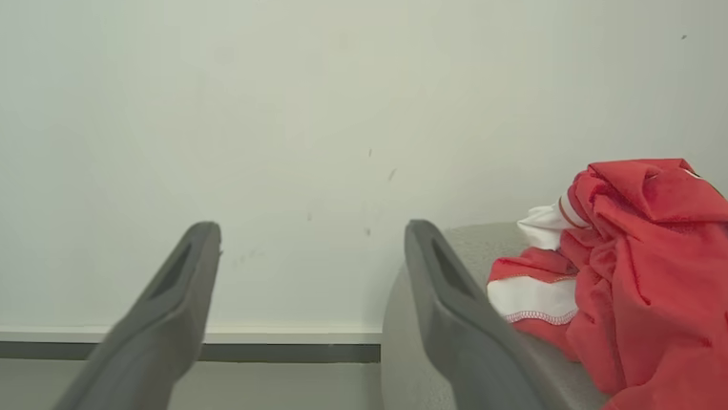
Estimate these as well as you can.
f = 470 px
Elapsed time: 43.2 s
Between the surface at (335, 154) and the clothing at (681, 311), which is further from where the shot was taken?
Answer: The surface at (335, 154)
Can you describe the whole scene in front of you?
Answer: My two grey gripper fingers reach up from the bottom of the view, facing a plain pale wall with a few small dark marks. On the right, crumpled red fabric with white parts lies on a rounded grey surface. A strip of grey floor shows at the lower left, below the bottom edge of the wall.
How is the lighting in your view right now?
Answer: The scene is brightly and fairly evenly lit.
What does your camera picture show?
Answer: It shows a crumpled red and white piece of fabric resting on a rounded grey surface beside a pale wall, with two grey gripper fingers in the foreground.
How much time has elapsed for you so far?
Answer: 43.2 seconds
